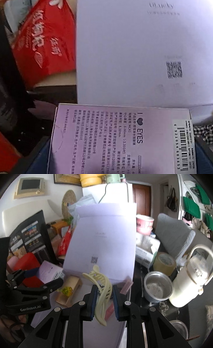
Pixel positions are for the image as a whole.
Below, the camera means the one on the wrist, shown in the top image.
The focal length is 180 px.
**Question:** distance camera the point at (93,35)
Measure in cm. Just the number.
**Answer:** 20.4

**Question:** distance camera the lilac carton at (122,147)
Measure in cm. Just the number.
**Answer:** 9.8

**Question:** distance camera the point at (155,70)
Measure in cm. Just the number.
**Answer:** 19.6

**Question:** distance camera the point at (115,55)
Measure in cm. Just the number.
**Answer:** 20.0

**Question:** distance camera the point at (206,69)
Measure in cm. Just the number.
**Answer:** 19.6

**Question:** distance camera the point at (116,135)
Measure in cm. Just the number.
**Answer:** 10.1

